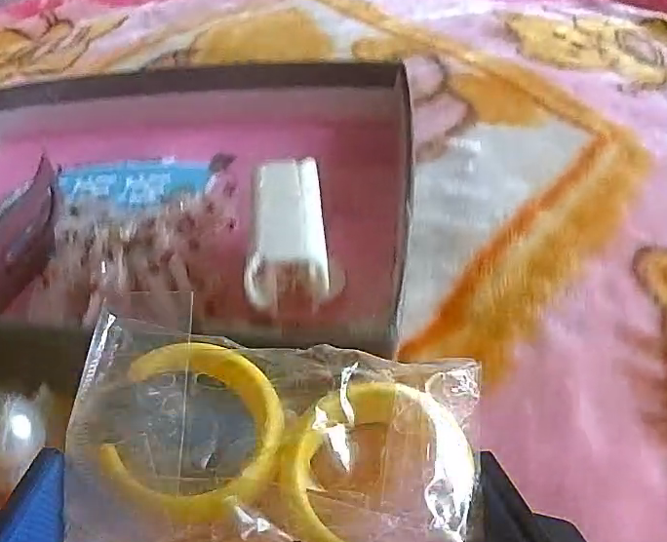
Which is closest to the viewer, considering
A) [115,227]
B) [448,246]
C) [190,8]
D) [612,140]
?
[115,227]

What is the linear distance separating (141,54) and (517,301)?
0.402m

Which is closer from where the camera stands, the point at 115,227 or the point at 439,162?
the point at 115,227

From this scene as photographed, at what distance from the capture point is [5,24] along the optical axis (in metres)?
0.610

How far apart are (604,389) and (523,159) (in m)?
0.157

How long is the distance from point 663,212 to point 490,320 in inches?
5.20

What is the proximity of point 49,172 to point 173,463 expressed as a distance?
0.225 m

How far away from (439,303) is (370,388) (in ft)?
0.413

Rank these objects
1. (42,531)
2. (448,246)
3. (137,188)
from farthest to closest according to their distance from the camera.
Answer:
1. (137,188)
2. (448,246)
3. (42,531)

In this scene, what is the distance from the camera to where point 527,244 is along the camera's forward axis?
0.258 metres

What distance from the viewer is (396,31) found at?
0.495 metres

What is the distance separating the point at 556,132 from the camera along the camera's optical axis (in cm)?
34.1

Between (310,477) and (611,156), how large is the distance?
11.51 inches

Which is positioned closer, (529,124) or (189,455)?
(189,455)

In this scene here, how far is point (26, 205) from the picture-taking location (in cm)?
25.3

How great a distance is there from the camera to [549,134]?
339 mm

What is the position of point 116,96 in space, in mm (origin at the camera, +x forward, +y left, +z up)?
(369, 141, 118)

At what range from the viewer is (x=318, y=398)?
112 mm

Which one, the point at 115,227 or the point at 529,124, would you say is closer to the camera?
the point at 115,227

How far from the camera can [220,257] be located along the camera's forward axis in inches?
9.06

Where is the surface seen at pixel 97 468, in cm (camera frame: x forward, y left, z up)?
(10.0, 4.3, -3.6)

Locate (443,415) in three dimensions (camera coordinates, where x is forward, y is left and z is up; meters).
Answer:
(0.112, -0.021, -0.028)

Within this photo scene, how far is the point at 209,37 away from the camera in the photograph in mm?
499
